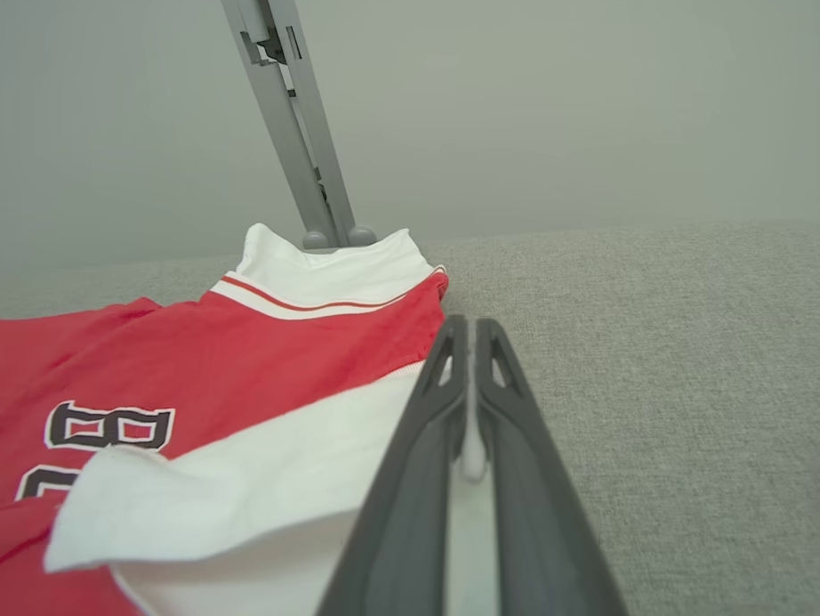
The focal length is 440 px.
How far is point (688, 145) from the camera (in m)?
0.565
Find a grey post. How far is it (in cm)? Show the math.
Location: (287, 109)
Opposite edges: (263, 119), (321, 99)
Apparent size = sqrt((321 - 263)^2 + (119 - 99)^2) = 61 px
Physical size ≈ 8.2 cm
Distance = focal length * physical size / apparent size = 440 * 8.2 / 61 = 59.1 cm
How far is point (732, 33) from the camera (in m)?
0.488
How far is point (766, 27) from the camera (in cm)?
48.2
